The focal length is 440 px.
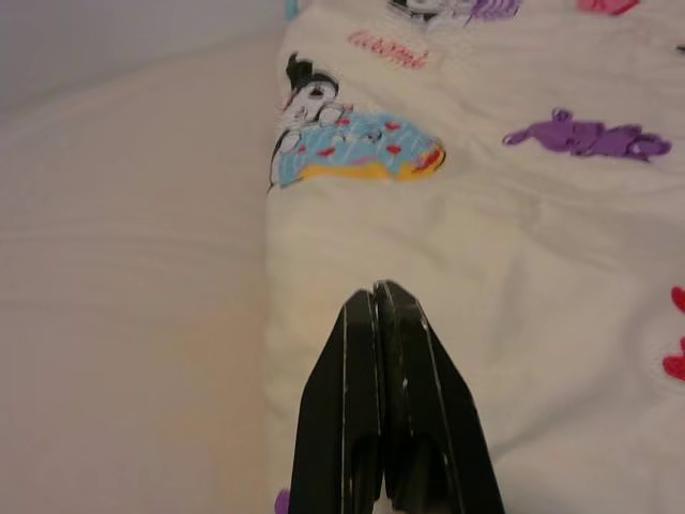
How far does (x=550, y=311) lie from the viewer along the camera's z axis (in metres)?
0.22

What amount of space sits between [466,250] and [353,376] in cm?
19.1

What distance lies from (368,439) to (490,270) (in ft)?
0.62

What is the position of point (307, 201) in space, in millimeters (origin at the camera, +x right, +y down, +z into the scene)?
(-25, -37, 298)

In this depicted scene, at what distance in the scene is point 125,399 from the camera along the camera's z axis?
29.5 centimetres

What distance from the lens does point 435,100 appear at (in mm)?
450

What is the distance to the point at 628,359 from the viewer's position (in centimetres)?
19.9

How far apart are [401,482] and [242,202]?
0.40m

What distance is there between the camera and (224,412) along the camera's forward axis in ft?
0.91

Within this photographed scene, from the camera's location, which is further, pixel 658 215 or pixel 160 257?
pixel 160 257

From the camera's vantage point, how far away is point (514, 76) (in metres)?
0.47

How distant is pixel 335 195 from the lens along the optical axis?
0.30 metres

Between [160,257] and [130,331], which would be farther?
[160,257]

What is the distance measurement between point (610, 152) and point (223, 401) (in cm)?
33.7

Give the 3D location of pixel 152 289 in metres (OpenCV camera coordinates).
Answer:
(-0.160, 0.027, 0.367)

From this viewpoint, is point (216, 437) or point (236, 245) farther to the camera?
point (236, 245)

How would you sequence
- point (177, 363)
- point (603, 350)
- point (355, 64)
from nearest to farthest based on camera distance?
point (603, 350)
point (177, 363)
point (355, 64)

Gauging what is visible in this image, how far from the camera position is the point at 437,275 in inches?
9.46

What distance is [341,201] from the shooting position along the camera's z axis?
0.959 ft

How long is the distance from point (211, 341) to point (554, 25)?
538 mm

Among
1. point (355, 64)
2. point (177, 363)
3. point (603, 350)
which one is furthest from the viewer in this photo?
point (355, 64)

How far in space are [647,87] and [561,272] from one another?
29.6cm

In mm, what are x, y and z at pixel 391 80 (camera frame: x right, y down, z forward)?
(52, -196, 489)
